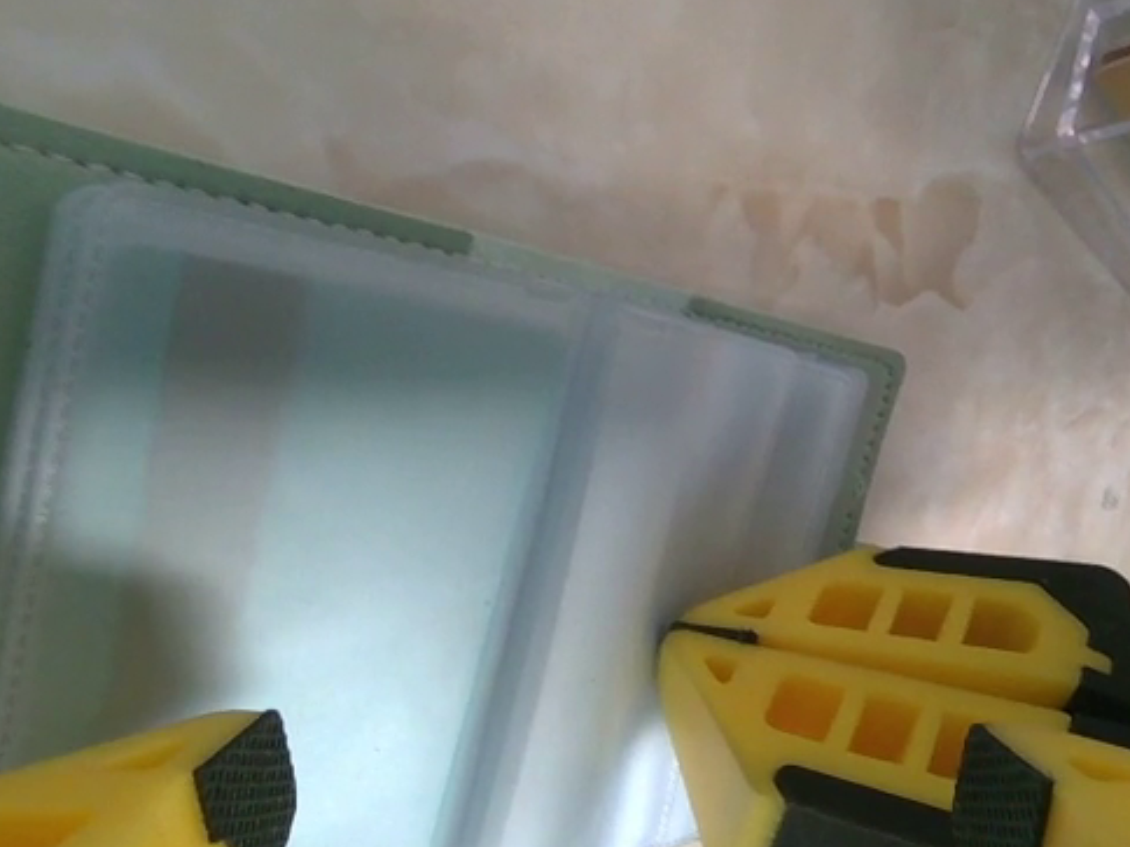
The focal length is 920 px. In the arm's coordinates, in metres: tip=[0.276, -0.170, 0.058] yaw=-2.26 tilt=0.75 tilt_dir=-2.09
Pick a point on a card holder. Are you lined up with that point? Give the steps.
Card holder: at (353, 467)
Going straight down, the gripper lands at: (433, 621)
Offset right in the picture ~ -0.009 m
Offset up in the picture ~ 0.024 m
Picture right, in the arm's axes = (cos(yaw), sin(yaw)) = (cos(-2.26), sin(-2.26)) = (-0.636, -0.772)
Picture up, in the arm's axes = (-sin(yaw), cos(yaw)) = (0.772, -0.636)
Move = offset right * picture right + offset up * picture up = -0.009 * (-0.636, -0.772) + 0.024 * (0.772, -0.636) = (0.024, -0.008) m
New position = tip + move = (0.276, -0.170) + (0.024, -0.008) = (0.300, -0.178) m
Distance to move = sqrt(0.024**2 + (-0.008)**2) = 0.025 m
Lined up (within 0.02 m)? 0.025 >= 0.02, so no
